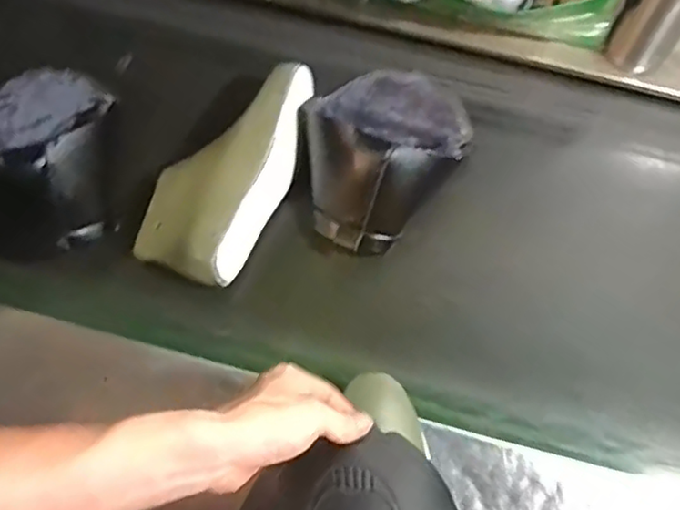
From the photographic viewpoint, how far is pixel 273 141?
0.68 meters

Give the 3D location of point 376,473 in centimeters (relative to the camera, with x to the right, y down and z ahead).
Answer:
(2.7, 16.4, 48.7)

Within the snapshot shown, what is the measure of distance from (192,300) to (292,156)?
0.638 ft

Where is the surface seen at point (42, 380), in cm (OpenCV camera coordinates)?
(-28.0, 11.8, 60.8)

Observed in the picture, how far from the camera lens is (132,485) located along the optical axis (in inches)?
15.13

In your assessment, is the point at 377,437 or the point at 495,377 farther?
the point at 495,377

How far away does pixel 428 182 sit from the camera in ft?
2.20

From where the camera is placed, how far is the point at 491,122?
817 millimetres

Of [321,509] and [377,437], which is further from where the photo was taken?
[377,437]

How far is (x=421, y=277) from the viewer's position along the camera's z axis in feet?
2.52

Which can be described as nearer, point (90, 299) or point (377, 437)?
point (377, 437)

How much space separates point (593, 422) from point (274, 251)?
1.240 feet

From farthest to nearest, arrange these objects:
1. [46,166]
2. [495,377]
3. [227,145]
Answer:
[495,377] > [227,145] > [46,166]

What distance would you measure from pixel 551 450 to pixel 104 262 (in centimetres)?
51.3

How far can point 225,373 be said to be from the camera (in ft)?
2.01

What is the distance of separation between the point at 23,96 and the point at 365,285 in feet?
1.58

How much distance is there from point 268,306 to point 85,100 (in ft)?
1.17

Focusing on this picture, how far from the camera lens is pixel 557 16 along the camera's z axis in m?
0.78

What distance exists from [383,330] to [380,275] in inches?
2.45

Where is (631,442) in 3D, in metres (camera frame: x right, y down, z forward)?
(0.290, 0.186, 0.644)

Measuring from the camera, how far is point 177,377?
61.3 centimetres

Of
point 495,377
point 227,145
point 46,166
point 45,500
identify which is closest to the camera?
point 45,500

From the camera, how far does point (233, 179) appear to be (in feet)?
2.17
